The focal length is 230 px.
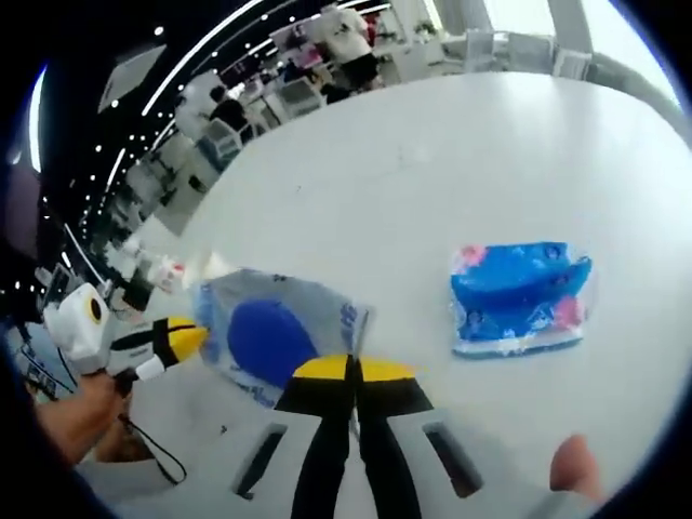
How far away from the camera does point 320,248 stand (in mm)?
306

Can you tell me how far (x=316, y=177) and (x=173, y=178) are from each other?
5.144 m

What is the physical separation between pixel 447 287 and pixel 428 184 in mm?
160

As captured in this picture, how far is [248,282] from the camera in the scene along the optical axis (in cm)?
17.6

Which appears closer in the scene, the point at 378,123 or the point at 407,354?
the point at 407,354

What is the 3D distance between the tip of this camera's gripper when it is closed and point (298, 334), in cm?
4.8

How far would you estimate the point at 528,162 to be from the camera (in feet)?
0.818

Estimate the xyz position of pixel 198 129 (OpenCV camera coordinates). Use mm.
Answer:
(-2147, -1769, 2339)

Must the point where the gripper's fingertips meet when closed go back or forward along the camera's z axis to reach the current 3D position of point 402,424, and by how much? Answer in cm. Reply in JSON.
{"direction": "back", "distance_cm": 7.1}

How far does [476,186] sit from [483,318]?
18.4cm

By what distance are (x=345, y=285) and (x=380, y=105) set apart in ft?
1.929

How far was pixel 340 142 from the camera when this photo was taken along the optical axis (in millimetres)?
496

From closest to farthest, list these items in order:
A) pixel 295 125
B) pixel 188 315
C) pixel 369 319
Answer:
pixel 369 319 → pixel 188 315 → pixel 295 125

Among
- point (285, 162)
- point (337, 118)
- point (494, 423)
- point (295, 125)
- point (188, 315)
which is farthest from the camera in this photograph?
point (295, 125)

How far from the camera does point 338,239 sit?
0.303m

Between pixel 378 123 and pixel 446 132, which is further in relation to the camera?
pixel 378 123

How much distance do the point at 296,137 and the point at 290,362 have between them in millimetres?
699

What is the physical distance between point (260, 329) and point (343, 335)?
71mm

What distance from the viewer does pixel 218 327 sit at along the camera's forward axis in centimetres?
19.7

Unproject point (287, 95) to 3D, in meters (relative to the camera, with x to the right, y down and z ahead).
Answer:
(-0.697, -1.735, 1.994)

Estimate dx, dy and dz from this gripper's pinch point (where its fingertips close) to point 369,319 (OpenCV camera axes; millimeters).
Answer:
(7, 9, 92)

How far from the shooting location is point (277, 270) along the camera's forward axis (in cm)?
31.4

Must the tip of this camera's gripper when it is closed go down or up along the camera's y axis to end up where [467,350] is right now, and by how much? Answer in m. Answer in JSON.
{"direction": "down", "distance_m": 0.024}

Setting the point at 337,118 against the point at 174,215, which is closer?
the point at 337,118

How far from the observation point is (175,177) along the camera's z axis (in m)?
3.646

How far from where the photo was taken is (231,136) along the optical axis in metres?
2.221

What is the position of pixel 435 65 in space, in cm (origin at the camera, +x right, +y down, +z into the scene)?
(107.1, -241.3, 202.7)
